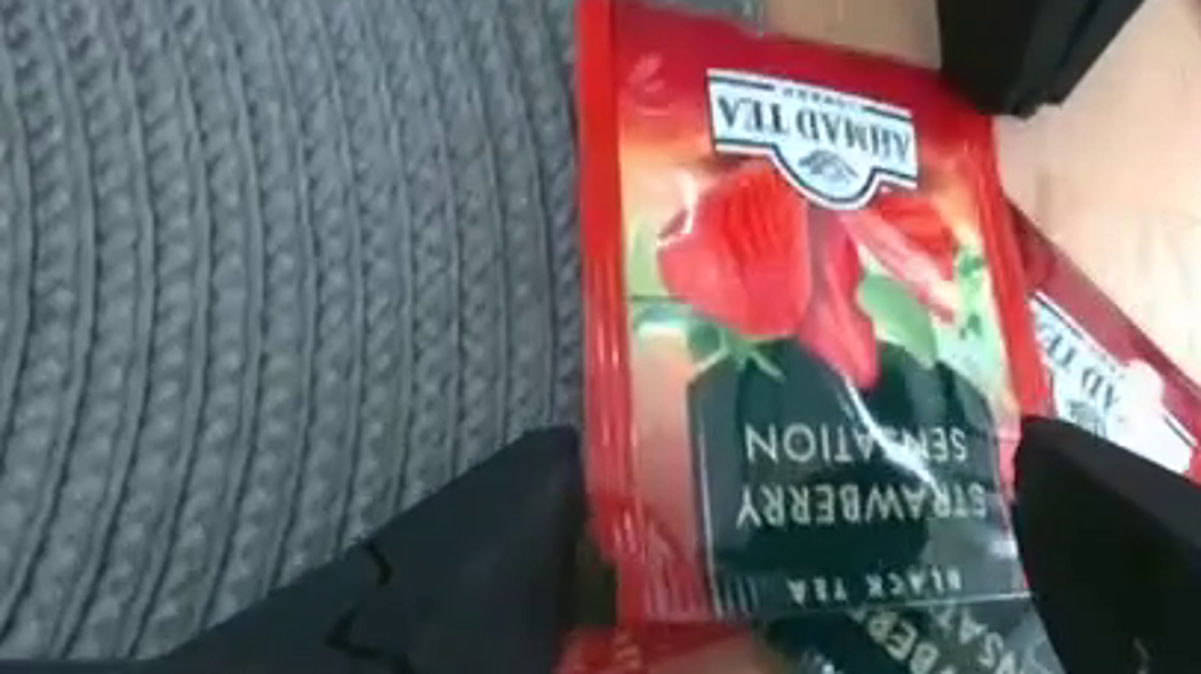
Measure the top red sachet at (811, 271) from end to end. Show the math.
True size: about 7.2 cm
Opposite edges: (806, 46), (819, 611)
Size in the image = sqrt((819 - 806)^2 + (611 - 46)^2) = 565 px
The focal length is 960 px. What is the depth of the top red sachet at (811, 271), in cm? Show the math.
Depth = focal length * true size / size in the image = 960 * 7.2 / 565 = 12.2 cm
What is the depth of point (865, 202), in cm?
12.5
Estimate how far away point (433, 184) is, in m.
0.117
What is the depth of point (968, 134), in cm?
13.9
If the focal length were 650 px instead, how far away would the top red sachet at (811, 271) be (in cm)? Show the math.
Depth = focal length * true size / size in the image = 650 * 7.2 / 565 = 8.3 cm
